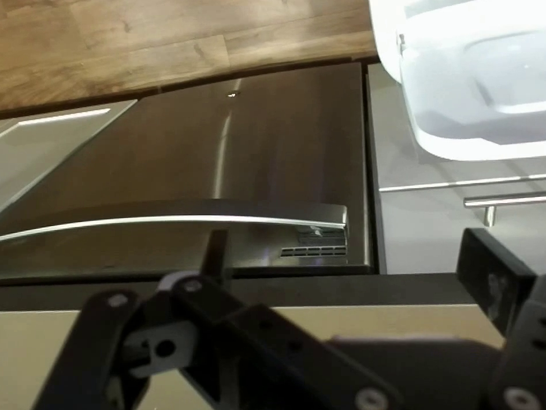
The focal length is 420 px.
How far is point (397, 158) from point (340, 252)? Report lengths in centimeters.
About 23.5 cm.
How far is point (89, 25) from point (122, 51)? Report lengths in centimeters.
About 11.5 cm.
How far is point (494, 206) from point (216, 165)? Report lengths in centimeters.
About 42.8 cm.
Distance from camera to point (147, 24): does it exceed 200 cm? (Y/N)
N.
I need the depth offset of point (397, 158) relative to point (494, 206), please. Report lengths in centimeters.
About 17.5 cm.
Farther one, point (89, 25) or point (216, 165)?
Point (89, 25).
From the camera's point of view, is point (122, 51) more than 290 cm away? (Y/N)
N.
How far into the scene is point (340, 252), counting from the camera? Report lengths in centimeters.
About 43.7 cm.
